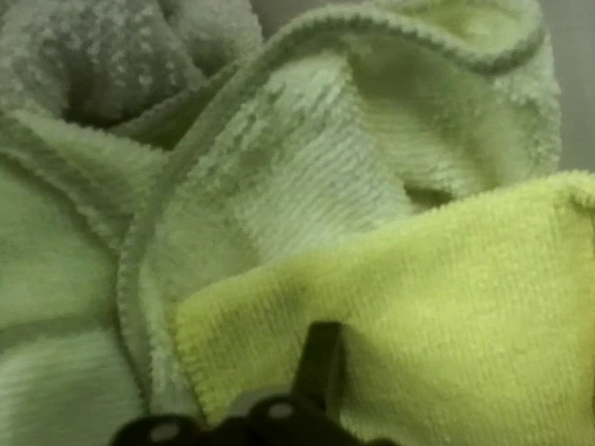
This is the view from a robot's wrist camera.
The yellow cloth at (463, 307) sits 0.146 m from the camera.
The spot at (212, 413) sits 0.165 m from the camera.
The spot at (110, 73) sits 0.151 m from the camera.
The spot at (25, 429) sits 0.150 m from the camera.
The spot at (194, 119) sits 0.166 m from the camera.
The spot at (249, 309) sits 0.159 m from the camera.
